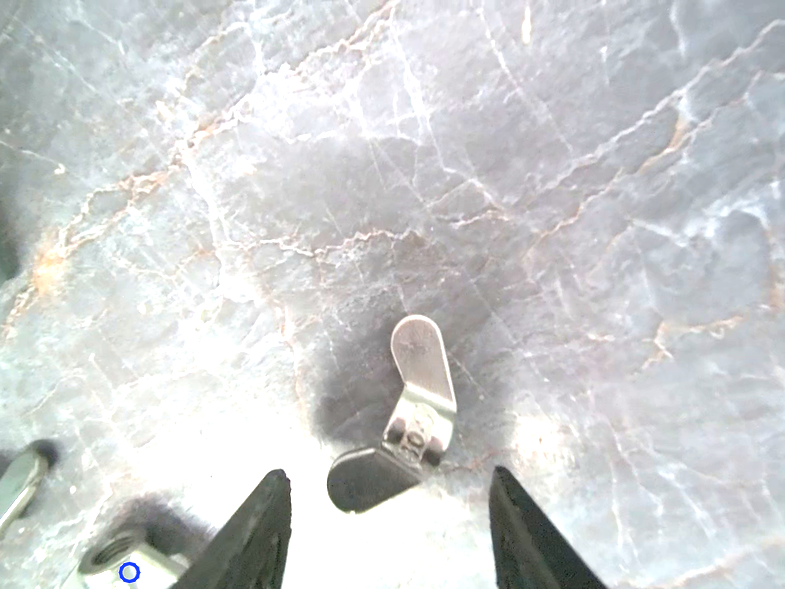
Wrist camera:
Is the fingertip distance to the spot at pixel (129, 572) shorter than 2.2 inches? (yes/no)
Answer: No.
